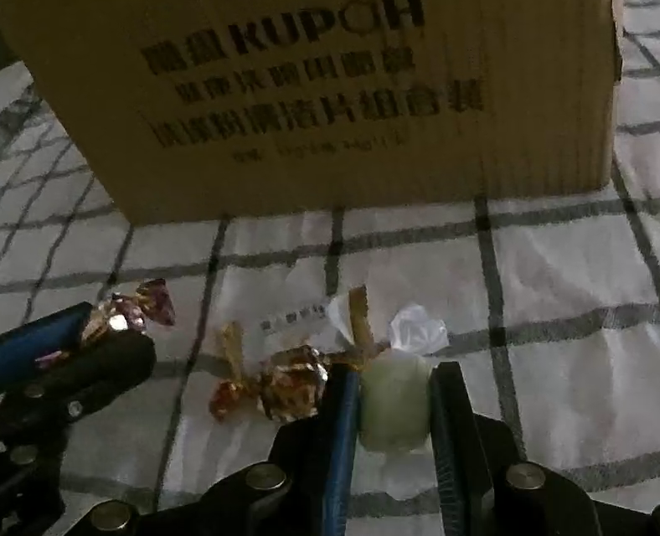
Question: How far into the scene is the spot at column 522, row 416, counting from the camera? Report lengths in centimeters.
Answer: 14.3 cm

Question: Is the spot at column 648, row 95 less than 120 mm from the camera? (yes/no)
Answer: no

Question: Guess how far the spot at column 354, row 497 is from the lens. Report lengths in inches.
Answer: 5.7 in

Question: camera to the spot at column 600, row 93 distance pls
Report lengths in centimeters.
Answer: 14.9 cm

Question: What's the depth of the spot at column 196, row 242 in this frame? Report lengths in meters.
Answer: 0.242 m

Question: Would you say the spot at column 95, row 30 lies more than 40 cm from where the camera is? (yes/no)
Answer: no

